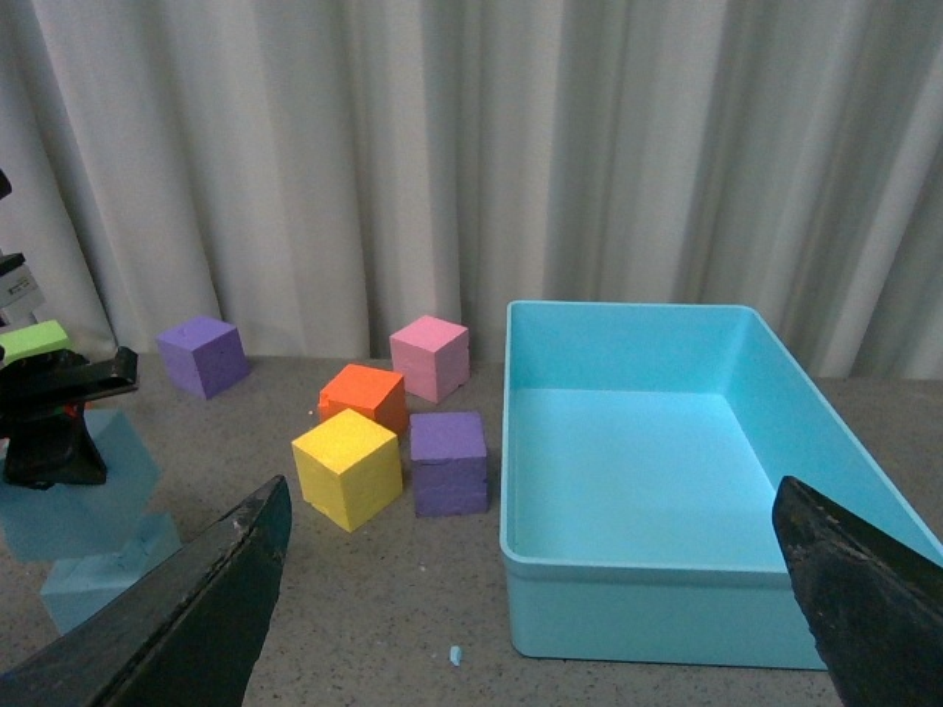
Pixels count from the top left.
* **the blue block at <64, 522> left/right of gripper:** left
